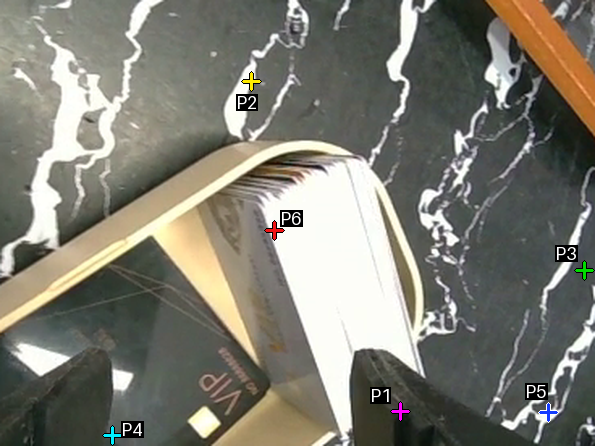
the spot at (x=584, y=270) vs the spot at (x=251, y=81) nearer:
the spot at (x=251, y=81)
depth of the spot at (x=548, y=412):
0.349 metres
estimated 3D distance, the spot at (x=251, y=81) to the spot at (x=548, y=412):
0.248 metres
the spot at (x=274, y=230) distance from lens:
0.181 metres
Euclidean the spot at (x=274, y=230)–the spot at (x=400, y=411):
0.089 metres
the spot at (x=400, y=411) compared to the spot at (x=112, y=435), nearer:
the spot at (x=400, y=411)
